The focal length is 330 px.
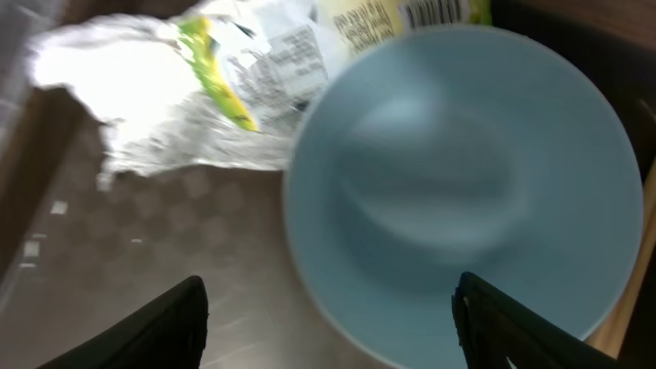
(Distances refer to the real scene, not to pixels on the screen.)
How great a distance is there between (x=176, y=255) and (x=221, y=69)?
0.089 meters

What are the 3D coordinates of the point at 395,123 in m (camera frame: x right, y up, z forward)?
(0.034, 0.029, 0.160)

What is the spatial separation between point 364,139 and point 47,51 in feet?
0.470

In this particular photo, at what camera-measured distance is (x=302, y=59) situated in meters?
0.131

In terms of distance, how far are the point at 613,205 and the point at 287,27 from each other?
13.5 centimetres

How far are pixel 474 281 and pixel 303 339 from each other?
96 millimetres

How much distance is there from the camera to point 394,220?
0.519ft

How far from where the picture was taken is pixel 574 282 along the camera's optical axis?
122mm

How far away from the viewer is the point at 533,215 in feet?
0.496

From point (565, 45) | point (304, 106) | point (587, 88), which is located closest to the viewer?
point (587, 88)

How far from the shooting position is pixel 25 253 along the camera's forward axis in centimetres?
15.8

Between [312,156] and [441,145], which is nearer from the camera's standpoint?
[312,156]

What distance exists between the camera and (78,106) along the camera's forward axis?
0.160m

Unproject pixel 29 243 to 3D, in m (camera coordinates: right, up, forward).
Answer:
(-0.142, -0.029, 0.158)

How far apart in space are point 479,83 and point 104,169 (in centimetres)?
17.7

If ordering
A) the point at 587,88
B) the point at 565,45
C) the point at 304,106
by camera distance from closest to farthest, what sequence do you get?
1. the point at 587,88
2. the point at 304,106
3. the point at 565,45

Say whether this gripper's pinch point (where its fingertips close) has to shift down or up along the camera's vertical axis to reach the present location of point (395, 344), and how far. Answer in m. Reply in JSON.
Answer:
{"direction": "down", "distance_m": 0.022}

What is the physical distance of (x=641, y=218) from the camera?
108 mm

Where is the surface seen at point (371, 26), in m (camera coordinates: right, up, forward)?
(0.019, 0.062, 0.131)

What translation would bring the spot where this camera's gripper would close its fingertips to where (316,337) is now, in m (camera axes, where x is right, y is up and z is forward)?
(-0.004, -0.037, 0.060)

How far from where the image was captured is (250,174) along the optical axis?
6.30 inches

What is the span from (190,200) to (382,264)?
0.317 feet

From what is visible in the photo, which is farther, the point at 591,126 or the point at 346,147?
the point at 346,147

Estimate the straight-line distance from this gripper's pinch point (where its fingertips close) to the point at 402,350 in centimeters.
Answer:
4.1

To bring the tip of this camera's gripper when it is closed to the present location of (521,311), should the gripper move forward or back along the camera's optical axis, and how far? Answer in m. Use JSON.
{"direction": "back", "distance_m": 0.026}

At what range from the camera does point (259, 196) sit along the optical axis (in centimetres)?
15.9

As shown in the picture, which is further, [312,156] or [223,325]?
[223,325]
